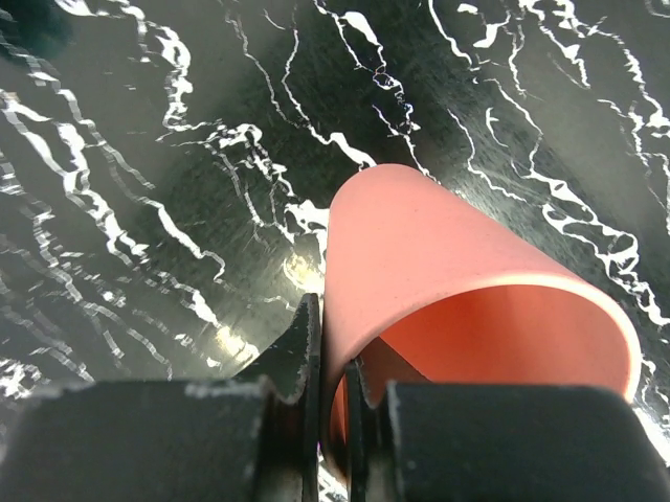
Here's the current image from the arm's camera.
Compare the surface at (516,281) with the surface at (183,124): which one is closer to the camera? the surface at (516,281)
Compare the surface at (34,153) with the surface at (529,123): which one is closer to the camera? the surface at (529,123)
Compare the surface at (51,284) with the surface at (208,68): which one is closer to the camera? the surface at (208,68)
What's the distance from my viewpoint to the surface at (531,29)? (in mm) 243 mm
